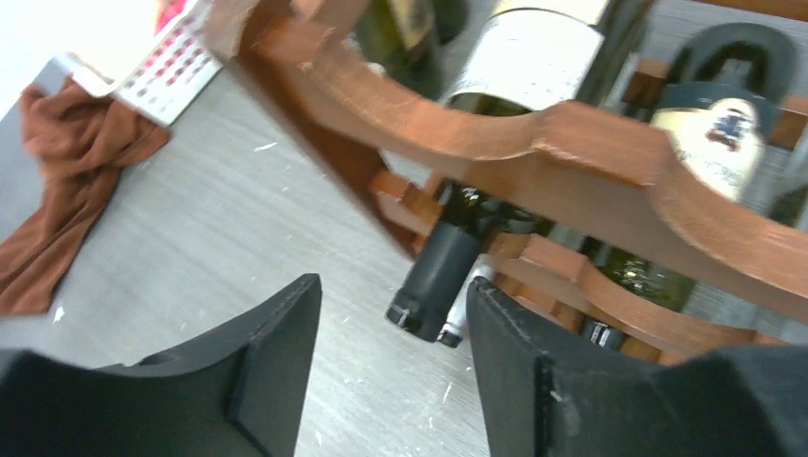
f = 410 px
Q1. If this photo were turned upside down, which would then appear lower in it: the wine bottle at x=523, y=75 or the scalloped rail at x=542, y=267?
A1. the wine bottle

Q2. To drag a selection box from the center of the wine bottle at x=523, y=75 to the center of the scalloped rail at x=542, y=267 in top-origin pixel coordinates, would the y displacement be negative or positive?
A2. positive

